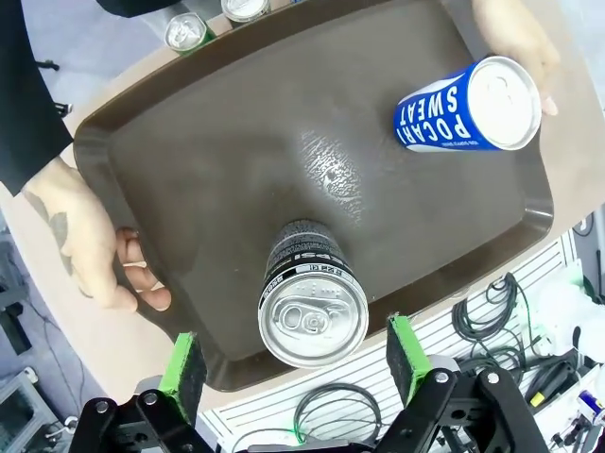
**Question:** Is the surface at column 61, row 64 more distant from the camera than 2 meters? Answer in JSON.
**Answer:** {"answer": false}

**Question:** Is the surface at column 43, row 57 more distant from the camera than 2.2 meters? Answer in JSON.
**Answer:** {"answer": false}

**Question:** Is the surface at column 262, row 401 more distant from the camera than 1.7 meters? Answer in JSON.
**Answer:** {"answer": false}

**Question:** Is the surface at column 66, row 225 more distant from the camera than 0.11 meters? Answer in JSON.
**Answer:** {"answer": true}

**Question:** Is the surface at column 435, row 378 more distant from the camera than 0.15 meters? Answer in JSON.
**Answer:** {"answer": false}

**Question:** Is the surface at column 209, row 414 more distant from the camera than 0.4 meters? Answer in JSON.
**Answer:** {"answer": true}

